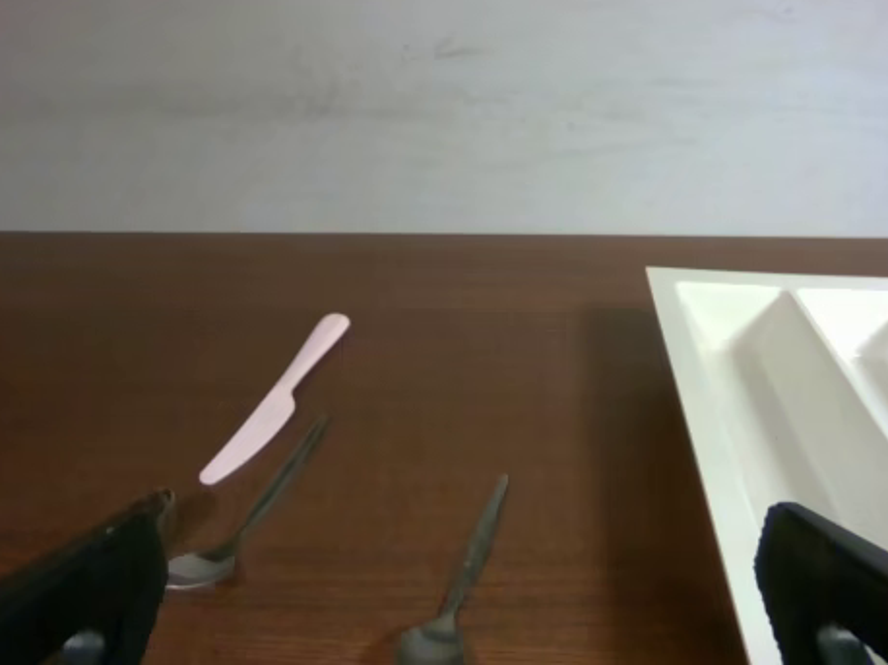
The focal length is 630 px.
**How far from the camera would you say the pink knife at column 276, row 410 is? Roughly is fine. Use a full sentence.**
The pink knife at column 276, row 410 has a depth from the camera of 381 mm.

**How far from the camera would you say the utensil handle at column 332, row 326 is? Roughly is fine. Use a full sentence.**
The utensil handle at column 332, row 326 has a depth from the camera of 459 mm.

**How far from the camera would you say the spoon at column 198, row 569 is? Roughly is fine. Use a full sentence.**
The spoon at column 198, row 569 has a depth from the camera of 279 mm.

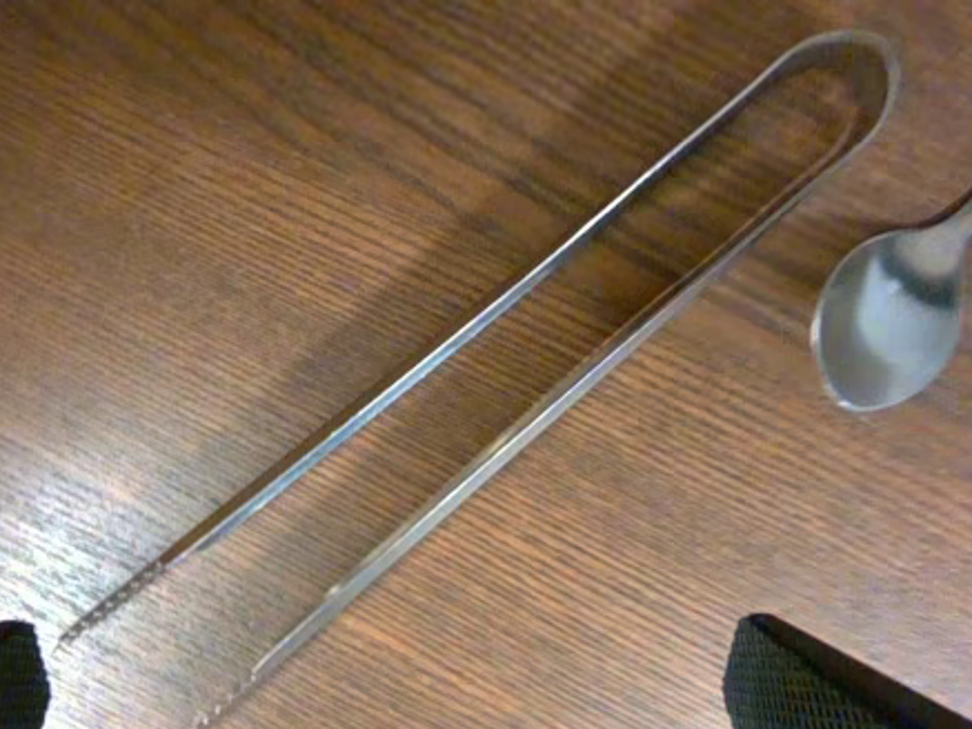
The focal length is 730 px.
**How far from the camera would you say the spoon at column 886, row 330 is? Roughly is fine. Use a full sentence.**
The spoon at column 886, row 330 has a depth from the camera of 147 mm.

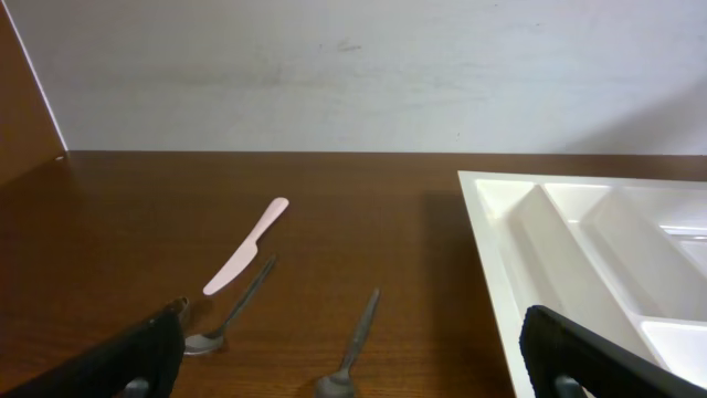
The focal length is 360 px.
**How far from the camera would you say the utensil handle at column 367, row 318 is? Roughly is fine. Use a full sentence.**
The utensil handle at column 367, row 318 has a depth from the camera of 308 mm.

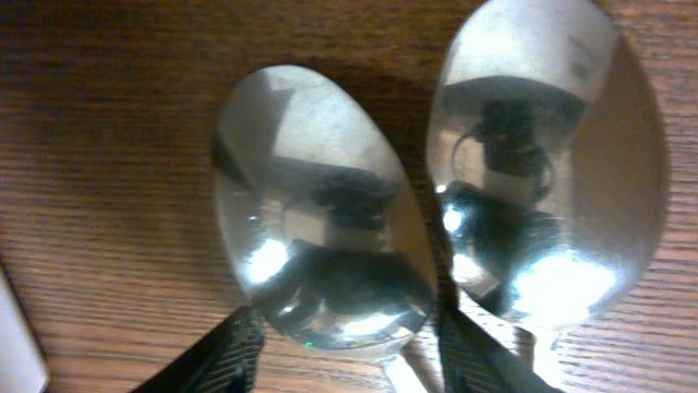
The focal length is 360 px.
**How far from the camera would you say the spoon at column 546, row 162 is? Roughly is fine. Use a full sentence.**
The spoon at column 546, row 162 has a depth from the camera of 62 mm.

